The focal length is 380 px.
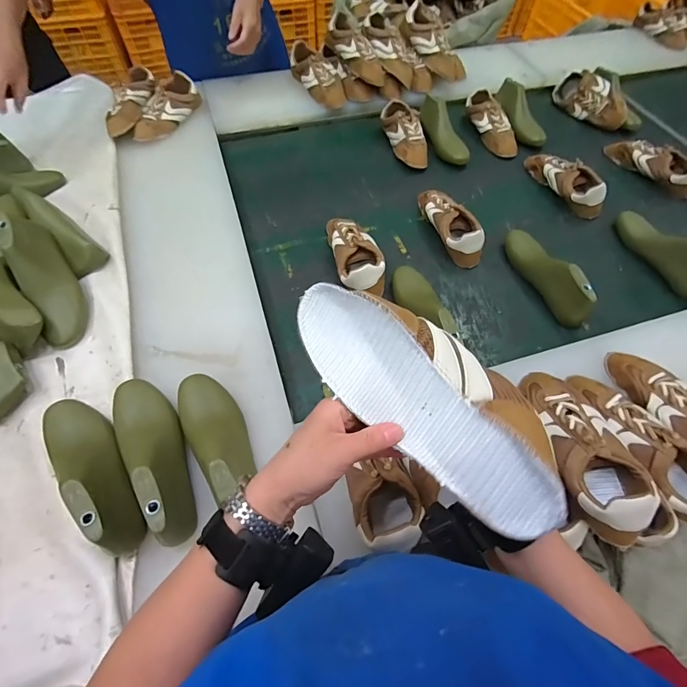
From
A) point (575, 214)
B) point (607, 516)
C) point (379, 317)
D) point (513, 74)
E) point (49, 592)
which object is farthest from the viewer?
point (513, 74)

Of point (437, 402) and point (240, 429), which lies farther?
point (240, 429)

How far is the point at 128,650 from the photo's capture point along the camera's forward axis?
10.11 inches

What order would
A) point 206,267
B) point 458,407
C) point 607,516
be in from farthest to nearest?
point 206,267 > point 607,516 > point 458,407

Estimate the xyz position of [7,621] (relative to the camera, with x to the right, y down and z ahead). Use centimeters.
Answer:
(-40.4, 33.4, 45.4)

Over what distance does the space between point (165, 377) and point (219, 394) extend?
115mm

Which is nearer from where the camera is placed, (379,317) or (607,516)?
(379,317)

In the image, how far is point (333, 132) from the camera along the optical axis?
1.050 m

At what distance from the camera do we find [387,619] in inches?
8.76

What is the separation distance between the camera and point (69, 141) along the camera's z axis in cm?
94.5

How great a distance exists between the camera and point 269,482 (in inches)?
11.05

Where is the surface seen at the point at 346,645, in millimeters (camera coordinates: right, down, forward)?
(1, 161, 202)

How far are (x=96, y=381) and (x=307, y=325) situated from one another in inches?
18.68

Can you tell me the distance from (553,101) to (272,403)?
1264mm

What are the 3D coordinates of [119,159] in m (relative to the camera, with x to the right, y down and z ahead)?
(-0.530, -0.435, 0.893)

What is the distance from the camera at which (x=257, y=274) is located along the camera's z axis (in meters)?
0.791

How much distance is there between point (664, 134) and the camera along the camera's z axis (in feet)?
3.669

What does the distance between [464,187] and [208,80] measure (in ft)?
2.636

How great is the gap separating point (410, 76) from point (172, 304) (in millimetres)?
910

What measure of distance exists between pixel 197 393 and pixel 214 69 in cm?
101.0

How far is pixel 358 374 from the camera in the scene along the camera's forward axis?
0.305 meters

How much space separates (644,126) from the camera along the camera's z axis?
1.112 meters

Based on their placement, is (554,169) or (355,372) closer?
(355,372)
